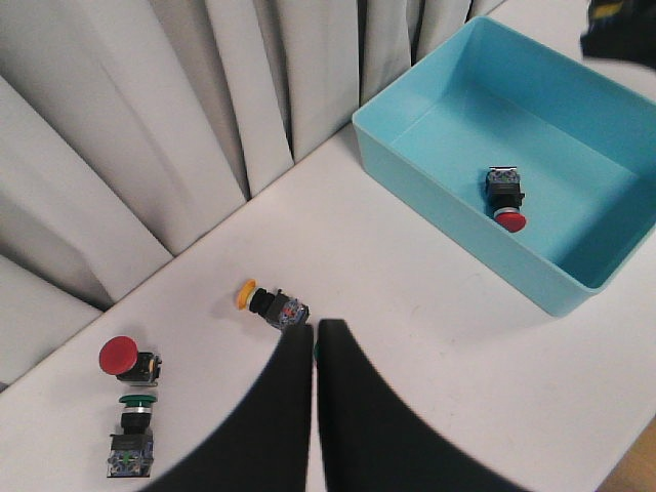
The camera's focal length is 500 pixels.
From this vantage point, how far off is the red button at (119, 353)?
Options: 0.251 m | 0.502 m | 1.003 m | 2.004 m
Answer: 0.502 m
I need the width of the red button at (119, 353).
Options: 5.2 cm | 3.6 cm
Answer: 3.6 cm
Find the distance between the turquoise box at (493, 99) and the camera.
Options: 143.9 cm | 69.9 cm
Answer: 69.9 cm
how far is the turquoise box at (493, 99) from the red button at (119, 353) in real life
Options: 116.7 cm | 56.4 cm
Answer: 56.4 cm
